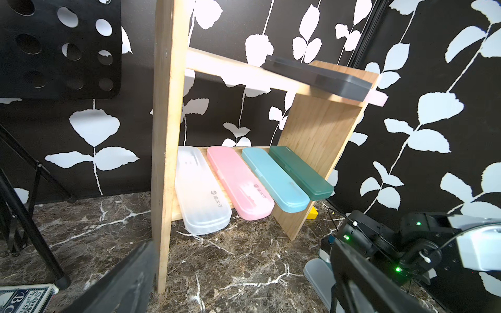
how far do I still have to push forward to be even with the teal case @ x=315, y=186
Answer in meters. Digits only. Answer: 0.267
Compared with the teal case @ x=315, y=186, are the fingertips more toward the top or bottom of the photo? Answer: Bottom
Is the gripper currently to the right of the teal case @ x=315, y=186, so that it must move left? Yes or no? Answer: No
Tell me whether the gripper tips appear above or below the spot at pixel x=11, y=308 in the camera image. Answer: Above
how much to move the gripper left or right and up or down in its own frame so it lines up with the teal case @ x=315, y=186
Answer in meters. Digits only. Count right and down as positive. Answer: (0.162, 0.162)
